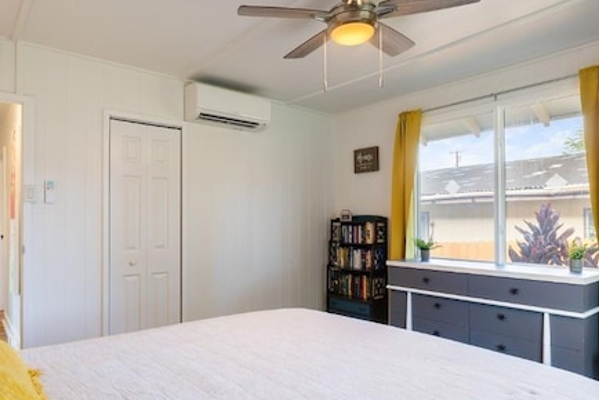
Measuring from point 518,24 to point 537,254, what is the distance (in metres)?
1.71

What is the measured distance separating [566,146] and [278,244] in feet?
8.43

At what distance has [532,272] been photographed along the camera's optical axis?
2966 millimetres

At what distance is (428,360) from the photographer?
4.93ft

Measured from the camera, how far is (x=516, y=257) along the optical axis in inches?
137

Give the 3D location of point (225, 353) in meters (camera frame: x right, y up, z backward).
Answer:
(-0.29, -0.59, -1.52)

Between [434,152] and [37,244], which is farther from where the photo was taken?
[434,152]

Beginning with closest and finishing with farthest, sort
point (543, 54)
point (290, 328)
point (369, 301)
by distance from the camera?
point (290, 328), point (543, 54), point (369, 301)

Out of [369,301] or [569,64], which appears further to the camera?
[369,301]

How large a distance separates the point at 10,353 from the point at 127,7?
2132mm

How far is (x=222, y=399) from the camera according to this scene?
3.68 feet

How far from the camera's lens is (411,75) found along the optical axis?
11.9ft

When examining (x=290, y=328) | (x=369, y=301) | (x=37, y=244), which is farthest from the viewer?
(x=369, y=301)

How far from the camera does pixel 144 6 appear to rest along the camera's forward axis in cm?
239

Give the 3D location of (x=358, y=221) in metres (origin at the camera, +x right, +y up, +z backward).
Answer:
(0.58, -0.23, -4.28)

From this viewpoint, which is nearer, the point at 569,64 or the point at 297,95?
the point at 569,64

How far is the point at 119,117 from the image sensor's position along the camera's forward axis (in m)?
3.24

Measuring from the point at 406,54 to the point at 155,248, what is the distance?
8.28ft

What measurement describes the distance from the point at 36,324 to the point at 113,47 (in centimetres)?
208

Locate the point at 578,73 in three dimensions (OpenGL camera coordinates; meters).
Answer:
(1.93, 0.87, -3.14)

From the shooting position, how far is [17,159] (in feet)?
10.2

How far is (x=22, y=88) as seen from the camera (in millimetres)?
2764

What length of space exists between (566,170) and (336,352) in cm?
264
